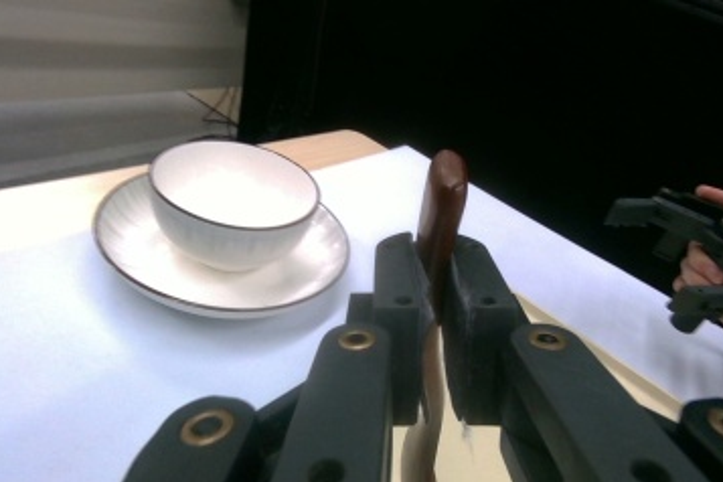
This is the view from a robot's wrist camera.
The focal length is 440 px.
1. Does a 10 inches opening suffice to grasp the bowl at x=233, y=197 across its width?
yes
